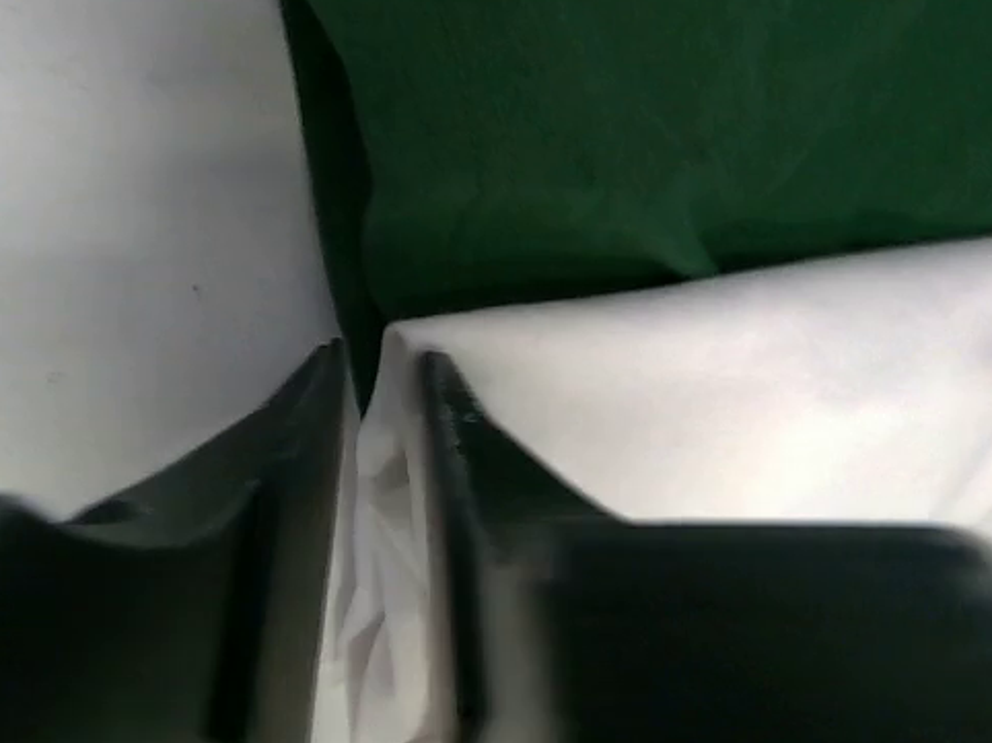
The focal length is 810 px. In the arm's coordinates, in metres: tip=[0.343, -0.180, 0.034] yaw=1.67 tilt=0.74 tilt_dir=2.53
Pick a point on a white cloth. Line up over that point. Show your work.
White cloth: pixel (886, 387)
Spot straight below the gripper: (341, 331)
Offset right in the picture ≈ 0.128 m
Offset up in the picture ≈ -0.028 m
Picture right, in the arm's axes = (cos(yaw), sin(yaw)) = (cos(1.67), sin(1.67)) = (-0.099, 0.995)
Picture up, in the arm's axes = (-sin(yaw), cos(yaw)) = (-0.995, -0.099)
Move = offset right × picture right + offset up × picture up = 0.128 × (-0.099, 0.995) + (-0.028) × (-0.995, -0.099) = (0.015, 0.130) m
Goal = tip + move = (0.343, -0.180) + (0.015, 0.130) = (0.358, -0.050) m
Length of the move = √(0.015² + 0.130²) = 0.131 m
Lined up before the move (within 0.02 m)? 0.131 ≥ 0.02, so no
